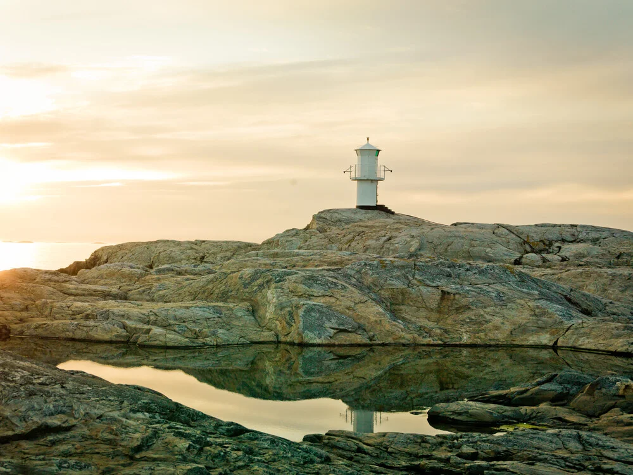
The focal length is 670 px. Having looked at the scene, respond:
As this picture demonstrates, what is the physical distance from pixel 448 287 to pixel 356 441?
1432 cm

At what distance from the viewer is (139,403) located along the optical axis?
8.55 m

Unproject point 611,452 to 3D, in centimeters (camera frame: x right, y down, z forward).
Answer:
(396, 288, 898)

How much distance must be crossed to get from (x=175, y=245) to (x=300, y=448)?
117 ft

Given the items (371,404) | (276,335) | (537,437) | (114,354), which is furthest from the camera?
(276,335)

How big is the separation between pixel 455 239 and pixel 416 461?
27.8 meters

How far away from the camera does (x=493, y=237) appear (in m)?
36.9

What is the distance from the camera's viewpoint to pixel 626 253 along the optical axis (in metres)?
36.6

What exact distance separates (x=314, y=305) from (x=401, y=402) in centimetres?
815

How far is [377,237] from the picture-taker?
37.4m

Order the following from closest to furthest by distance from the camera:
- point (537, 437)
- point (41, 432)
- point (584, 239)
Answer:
point (41, 432) → point (537, 437) → point (584, 239)

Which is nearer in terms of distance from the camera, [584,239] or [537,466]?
[537,466]

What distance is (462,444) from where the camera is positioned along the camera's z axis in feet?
30.7

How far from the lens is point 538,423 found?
11234 mm

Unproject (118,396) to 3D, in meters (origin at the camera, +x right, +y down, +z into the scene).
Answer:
(-2.53, 2.04, 8.58)

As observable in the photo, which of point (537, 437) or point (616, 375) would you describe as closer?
point (537, 437)

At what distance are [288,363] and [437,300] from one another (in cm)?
734

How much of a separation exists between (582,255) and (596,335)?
16970 millimetres

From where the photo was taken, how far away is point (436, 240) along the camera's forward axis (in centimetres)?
3569

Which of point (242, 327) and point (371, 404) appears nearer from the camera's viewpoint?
point (371, 404)

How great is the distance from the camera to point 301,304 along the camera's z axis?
69.7ft

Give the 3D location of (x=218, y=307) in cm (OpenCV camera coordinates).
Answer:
(-319, 227, 2173)

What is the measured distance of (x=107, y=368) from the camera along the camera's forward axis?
51.2 feet
